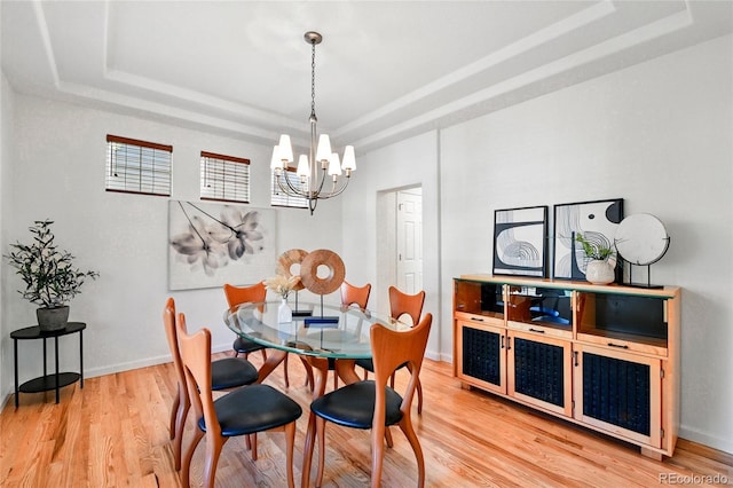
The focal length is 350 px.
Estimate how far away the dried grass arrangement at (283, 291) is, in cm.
260.9
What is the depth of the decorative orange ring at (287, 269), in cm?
296.5
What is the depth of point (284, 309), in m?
2.587
